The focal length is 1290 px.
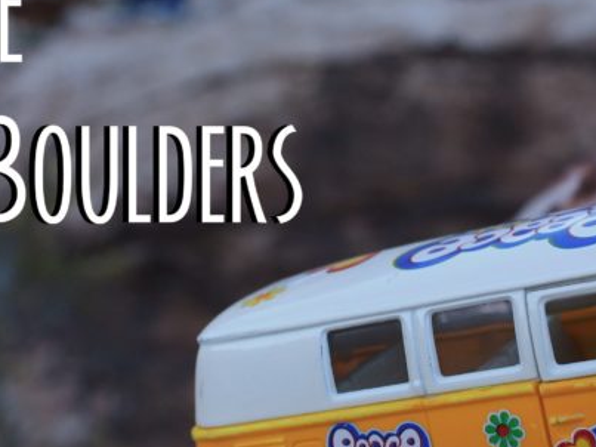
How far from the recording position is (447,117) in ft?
31.4

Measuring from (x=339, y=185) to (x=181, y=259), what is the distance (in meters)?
1.43

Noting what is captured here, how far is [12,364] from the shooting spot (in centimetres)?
953

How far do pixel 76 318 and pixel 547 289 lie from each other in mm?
7107

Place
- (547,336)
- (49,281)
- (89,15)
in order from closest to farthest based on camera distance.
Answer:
(547,336)
(49,281)
(89,15)

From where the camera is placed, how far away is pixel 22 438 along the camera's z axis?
9.62 meters

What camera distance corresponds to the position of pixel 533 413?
11.1ft

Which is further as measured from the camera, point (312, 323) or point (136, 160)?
point (136, 160)

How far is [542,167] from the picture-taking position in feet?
31.3

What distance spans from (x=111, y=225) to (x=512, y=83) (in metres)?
3.28

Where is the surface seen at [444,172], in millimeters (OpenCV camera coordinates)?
(1097, -383, 9625)

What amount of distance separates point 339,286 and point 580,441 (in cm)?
83

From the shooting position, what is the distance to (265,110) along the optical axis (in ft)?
31.0

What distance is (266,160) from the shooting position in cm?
948

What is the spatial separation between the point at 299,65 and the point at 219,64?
0.64 metres

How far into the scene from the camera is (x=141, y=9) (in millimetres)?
11531

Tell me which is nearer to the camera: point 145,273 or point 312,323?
point 312,323

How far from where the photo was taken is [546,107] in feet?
31.4

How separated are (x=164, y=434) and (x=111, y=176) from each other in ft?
7.35

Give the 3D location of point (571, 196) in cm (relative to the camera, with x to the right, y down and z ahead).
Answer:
(115, -12, 540)

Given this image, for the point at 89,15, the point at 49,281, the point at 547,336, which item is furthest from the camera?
the point at 89,15

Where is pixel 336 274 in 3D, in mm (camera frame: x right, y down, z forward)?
(118, 157, 3958)

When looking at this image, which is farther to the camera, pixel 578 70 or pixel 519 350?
pixel 578 70
